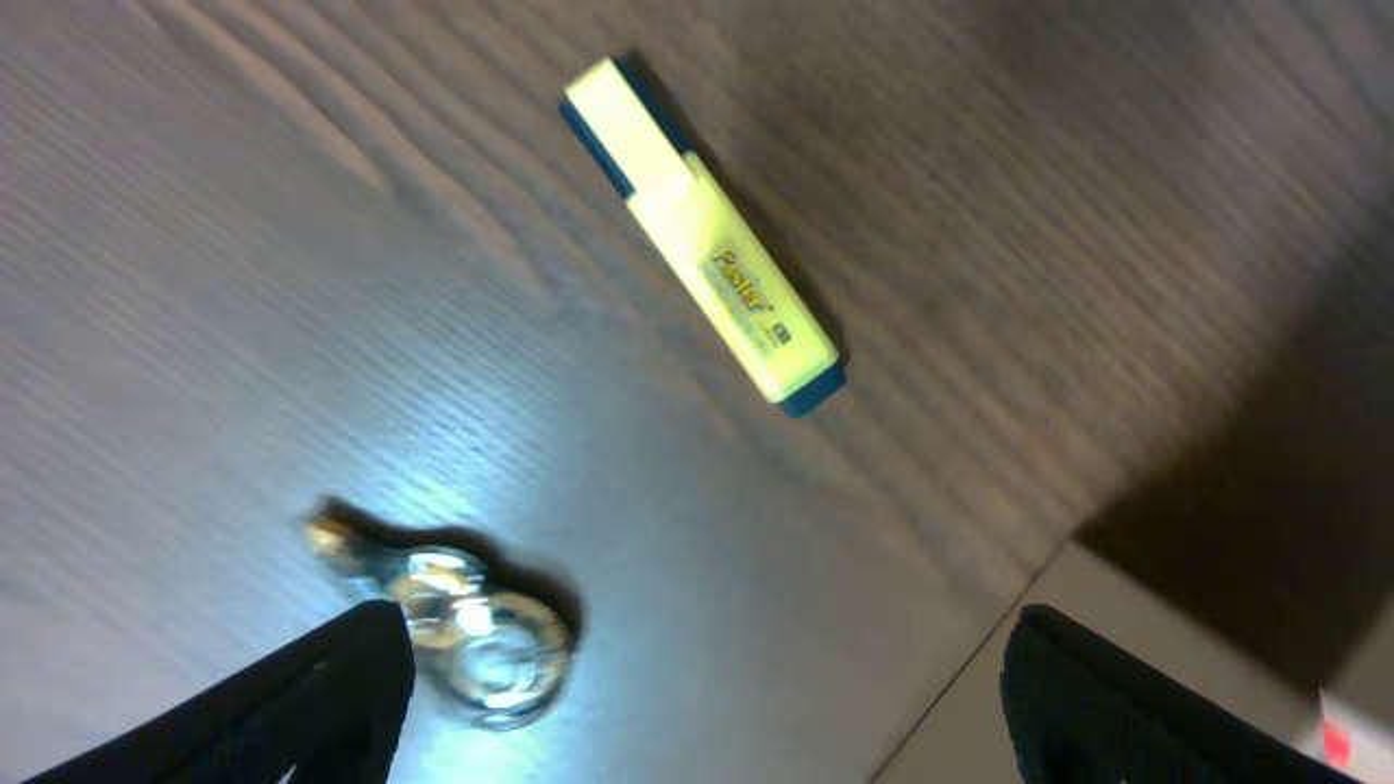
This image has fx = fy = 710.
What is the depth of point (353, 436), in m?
0.23
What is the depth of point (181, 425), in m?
0.22
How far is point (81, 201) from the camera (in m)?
0.21
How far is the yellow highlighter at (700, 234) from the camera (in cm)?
20.3
